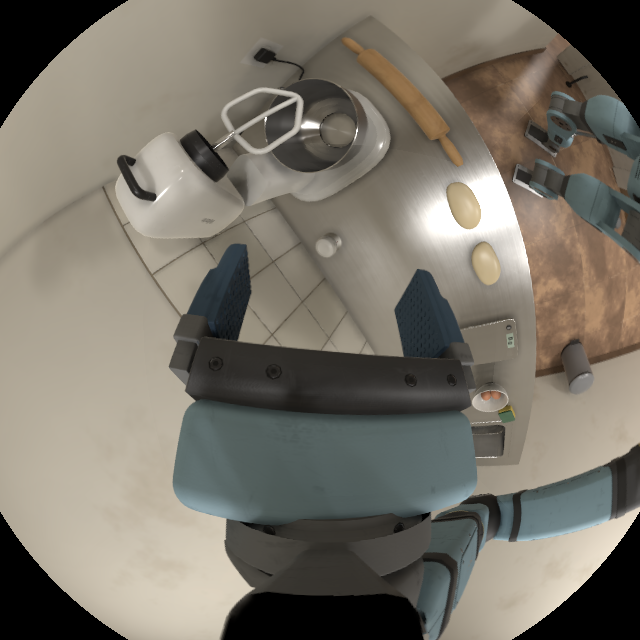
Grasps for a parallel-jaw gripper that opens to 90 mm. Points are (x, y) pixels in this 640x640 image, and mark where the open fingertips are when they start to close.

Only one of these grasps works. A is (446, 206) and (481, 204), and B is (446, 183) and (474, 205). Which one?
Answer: A

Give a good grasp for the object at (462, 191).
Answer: [[446, 207], [481, 203]]

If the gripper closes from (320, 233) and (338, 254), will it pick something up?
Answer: Yes

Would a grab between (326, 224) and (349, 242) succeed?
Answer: No

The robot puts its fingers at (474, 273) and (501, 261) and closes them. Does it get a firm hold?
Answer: Yes

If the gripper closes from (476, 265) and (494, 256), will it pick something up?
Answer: No

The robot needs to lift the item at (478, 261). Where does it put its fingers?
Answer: [[472, 270], [500, 254]]

